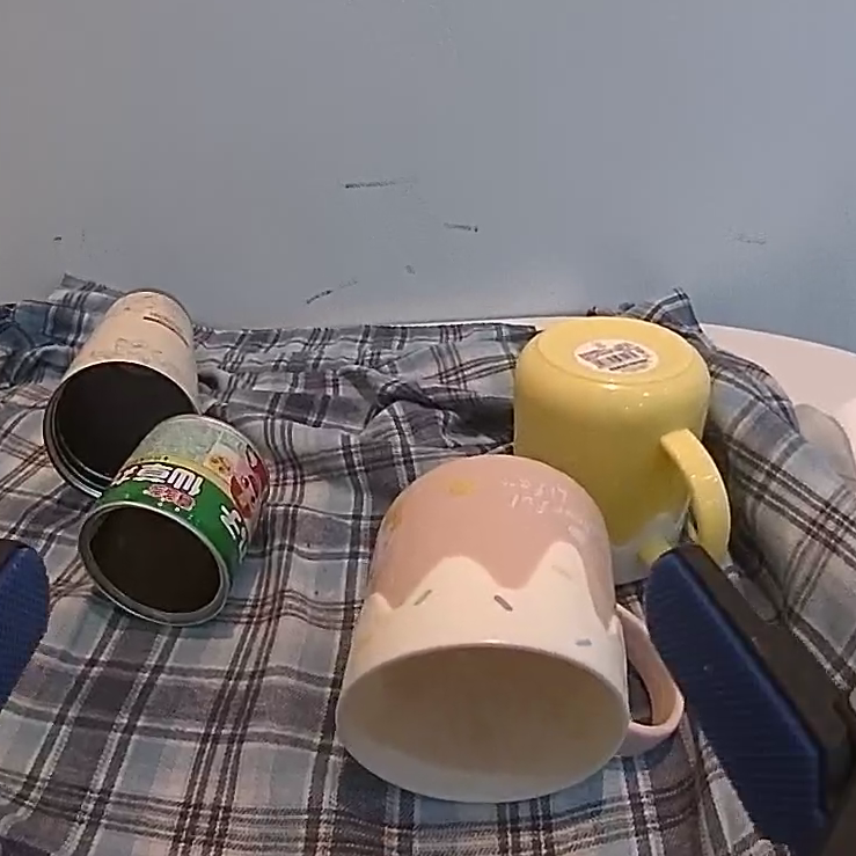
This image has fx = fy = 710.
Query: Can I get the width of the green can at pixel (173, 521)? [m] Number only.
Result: 0.059
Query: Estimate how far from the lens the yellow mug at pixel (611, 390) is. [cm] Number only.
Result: 25.5
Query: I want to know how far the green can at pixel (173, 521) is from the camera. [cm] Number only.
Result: 25.8
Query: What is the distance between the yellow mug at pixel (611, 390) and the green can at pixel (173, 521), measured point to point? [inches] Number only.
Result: 6.8
